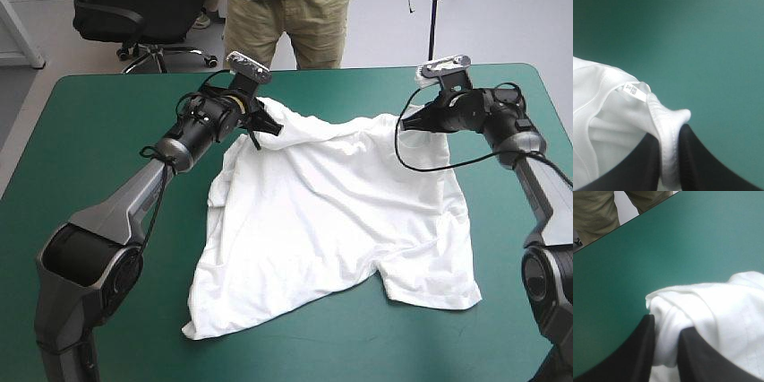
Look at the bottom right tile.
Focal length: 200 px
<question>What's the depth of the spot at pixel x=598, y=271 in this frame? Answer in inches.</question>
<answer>13 in</answer>
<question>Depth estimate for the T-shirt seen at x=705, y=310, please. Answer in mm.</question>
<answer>108 mm</answer>
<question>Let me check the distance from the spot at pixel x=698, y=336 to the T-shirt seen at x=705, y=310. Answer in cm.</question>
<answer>2 cm</answer>
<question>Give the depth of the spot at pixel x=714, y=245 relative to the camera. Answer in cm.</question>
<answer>29 cm</answer>
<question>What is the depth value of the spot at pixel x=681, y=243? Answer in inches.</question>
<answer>12 in</answer>
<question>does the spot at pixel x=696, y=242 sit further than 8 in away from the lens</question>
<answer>yep</answer>
